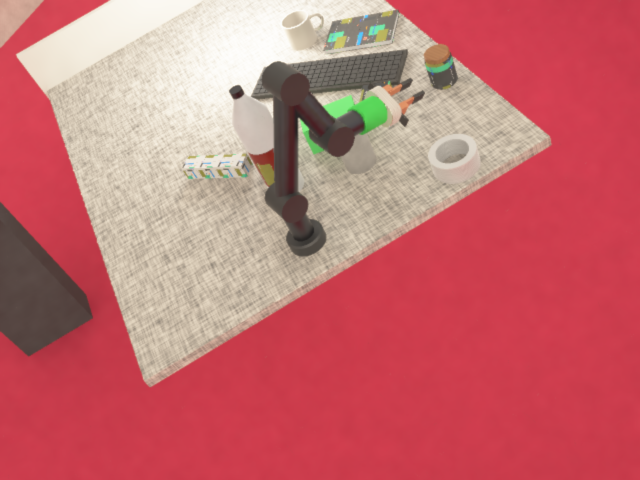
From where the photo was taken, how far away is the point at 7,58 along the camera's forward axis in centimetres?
443.7

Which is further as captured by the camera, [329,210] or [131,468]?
[131,468]

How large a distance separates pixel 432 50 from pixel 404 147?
255 millimetres

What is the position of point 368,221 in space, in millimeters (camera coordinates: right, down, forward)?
(108, -41, 1797)

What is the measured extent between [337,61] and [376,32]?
0.142 m

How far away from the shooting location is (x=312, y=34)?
2.316 meters

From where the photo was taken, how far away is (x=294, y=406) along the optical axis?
2319 millimetres

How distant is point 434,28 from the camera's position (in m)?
3.261

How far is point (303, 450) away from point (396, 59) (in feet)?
3.558

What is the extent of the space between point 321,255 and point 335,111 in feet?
1.298

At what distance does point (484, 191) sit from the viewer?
2.600m

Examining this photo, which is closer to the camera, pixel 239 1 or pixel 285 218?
pixel 285 218

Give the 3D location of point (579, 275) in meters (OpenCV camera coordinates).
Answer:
(0.731, 0.100, 2.273)

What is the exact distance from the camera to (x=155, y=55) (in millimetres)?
2602

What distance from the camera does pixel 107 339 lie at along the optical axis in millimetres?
2757

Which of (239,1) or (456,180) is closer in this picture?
(456,180)

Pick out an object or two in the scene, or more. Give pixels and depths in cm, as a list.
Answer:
- book [361,32]: 225.8 cm
- keyboard [346,72]: 215.6 cm

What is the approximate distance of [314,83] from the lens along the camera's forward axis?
2174 millimetres
